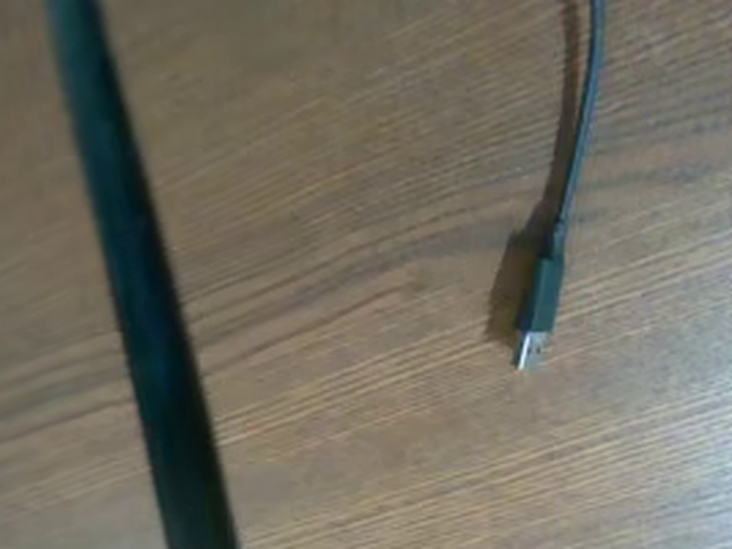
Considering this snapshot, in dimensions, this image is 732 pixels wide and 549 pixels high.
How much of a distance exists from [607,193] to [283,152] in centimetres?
10.9

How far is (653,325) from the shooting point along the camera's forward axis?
306mm

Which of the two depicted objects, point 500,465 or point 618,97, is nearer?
point 618,97

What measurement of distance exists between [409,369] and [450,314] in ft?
0.081

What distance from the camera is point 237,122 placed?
30.9 centimetres

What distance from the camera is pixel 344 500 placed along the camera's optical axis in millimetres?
332

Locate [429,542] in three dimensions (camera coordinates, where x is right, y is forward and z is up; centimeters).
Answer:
(2.3, 33.1, -9.9)

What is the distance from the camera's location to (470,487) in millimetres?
325

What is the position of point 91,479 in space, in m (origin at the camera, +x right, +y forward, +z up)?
(-0.109, 0.344, -0.081)

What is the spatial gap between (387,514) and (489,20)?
0.178 metres

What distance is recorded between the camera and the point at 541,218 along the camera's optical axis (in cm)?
30.3

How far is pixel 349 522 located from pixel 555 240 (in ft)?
0.423

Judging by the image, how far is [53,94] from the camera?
0.315 meters

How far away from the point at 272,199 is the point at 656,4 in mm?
138

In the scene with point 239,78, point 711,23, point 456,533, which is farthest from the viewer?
point 456,533

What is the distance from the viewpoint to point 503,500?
324 millimetres

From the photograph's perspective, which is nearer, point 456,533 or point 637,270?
point 637,270

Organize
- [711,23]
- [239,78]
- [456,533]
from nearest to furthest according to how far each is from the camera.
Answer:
[711,23] < [239,78] < [456,533]

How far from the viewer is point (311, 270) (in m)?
0.316

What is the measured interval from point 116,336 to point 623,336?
18.2cm

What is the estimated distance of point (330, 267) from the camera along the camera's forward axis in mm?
315

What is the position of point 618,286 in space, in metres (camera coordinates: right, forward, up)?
(0.083, 0.305, -0.004)
